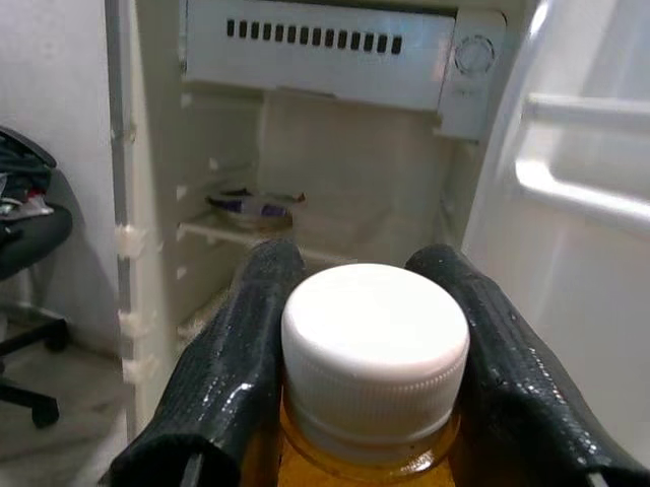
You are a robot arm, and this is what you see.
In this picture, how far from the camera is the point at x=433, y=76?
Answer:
It's about 446 mm away.
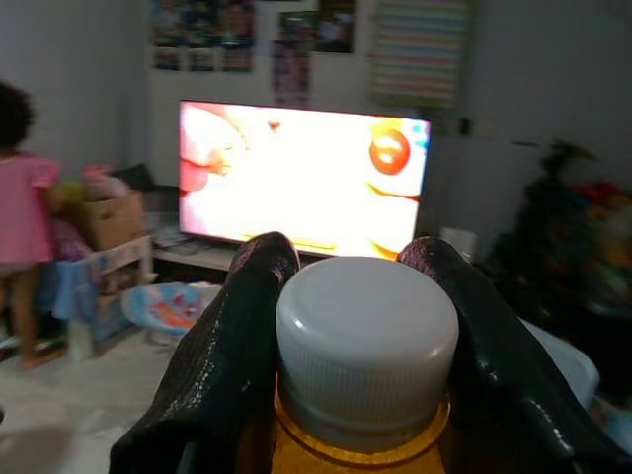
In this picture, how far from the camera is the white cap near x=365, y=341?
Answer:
It's about 58 mm away.
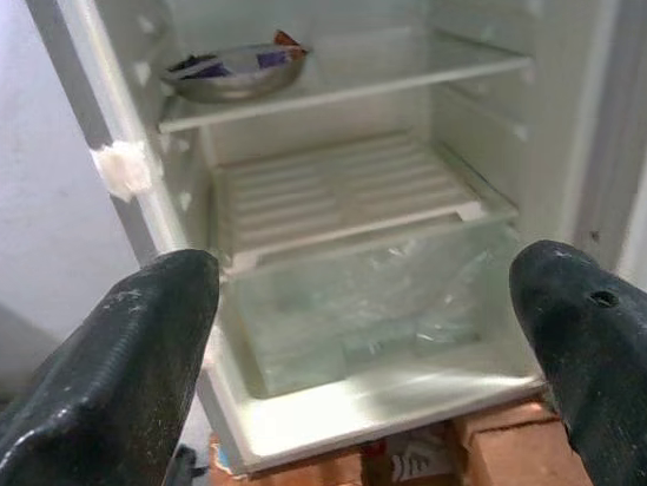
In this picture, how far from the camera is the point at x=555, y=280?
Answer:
It's about 82 mm away.
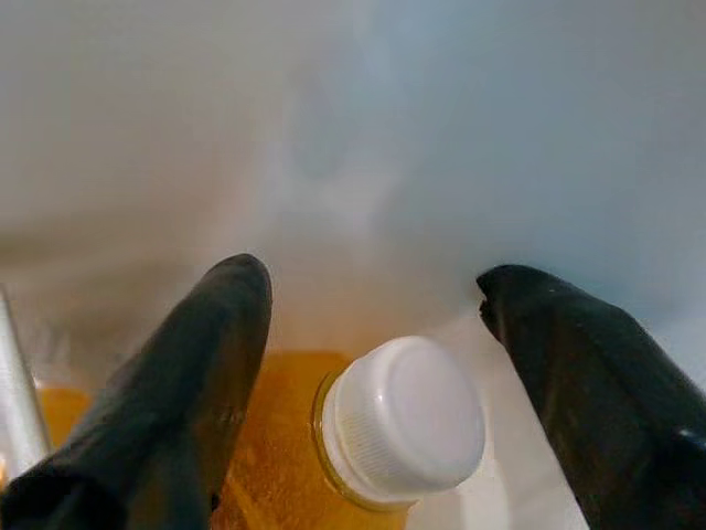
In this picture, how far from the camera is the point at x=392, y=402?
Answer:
It's about 77 mm away.
